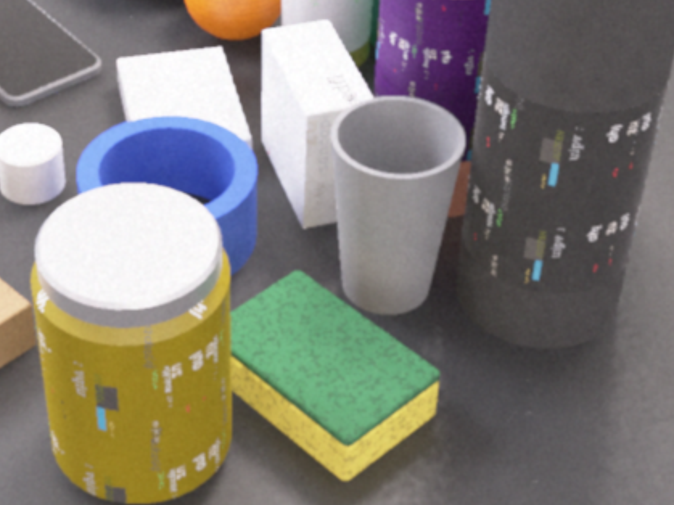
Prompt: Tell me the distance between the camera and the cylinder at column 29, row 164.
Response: 84.5 cm

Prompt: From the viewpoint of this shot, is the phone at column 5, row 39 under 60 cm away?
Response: no

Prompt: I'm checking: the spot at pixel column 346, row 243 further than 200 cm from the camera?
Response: no

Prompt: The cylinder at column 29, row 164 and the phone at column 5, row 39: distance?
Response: 16.6 cm

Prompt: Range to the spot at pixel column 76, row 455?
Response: 69.1 cm

